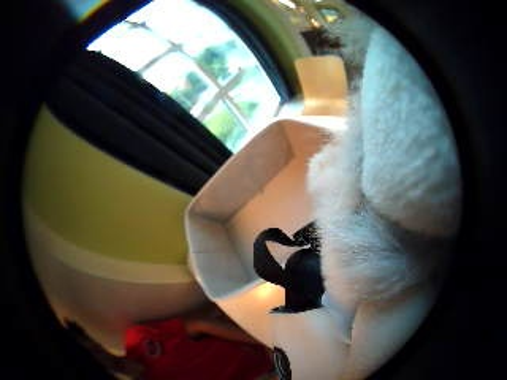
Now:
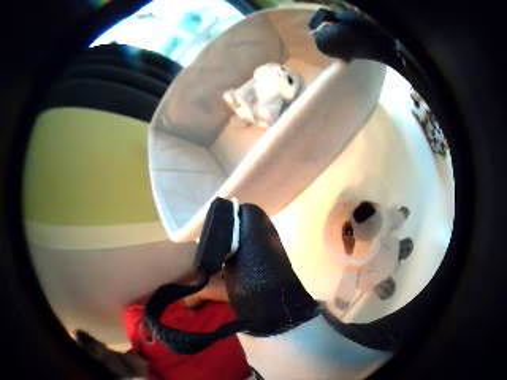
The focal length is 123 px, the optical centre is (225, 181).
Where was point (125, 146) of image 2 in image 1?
[156, 205]
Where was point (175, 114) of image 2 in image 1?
[205, 203]
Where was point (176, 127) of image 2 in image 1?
[205, 210]
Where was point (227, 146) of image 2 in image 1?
[239, 226]
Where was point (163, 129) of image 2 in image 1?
[196, 212]
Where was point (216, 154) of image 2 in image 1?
[229, 231]
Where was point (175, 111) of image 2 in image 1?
[206, 201]
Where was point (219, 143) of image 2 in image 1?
[233, 222]
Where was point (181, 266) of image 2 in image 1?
[184, 305]
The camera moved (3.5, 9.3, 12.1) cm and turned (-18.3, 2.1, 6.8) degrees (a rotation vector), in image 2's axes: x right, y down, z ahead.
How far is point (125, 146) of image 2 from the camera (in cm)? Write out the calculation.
Match in image 1: (156, 205)
Lens distortion: too large to triangulate
Depth ≈ 30.2 cm
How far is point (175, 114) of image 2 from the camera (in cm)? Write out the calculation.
Match in image 1: (205, 203)
Lens distortion: too large to triangulate
Depth ≈ 21.6 cm
